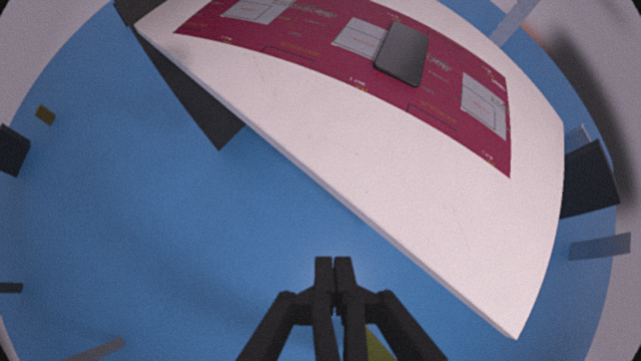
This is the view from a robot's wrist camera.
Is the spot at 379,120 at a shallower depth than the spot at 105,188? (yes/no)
yes
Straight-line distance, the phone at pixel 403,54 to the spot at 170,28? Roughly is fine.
42 centimeters
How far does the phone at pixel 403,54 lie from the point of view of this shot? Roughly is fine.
29 centimeters
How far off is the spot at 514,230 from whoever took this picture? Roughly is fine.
24 centimeters
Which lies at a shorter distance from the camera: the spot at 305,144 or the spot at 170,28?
the spot at 305,144
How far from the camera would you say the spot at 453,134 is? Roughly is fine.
27 centimeters
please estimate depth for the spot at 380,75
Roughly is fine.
28 centimeters
